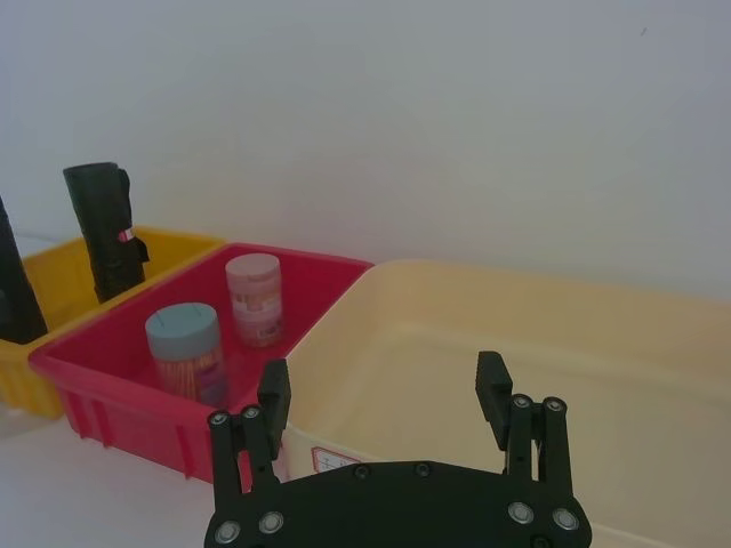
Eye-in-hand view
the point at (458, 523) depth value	0.10 m
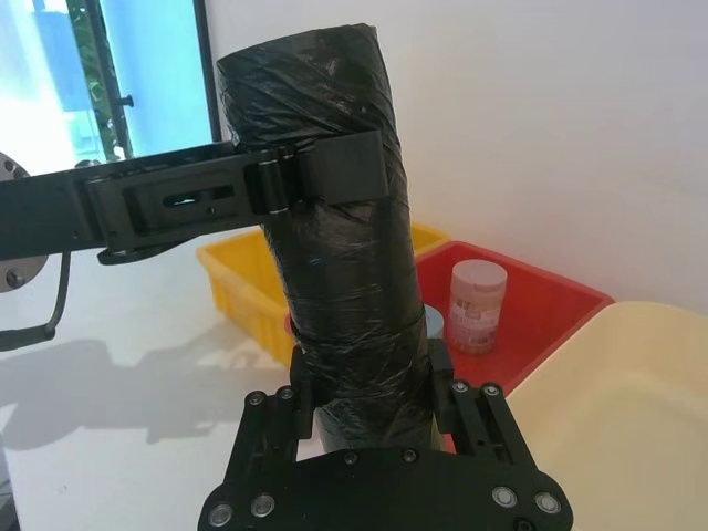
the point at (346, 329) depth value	0.14 m
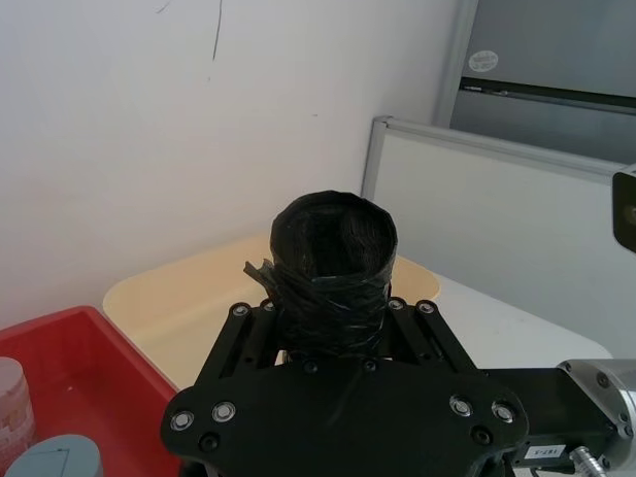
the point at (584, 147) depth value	0.88 m
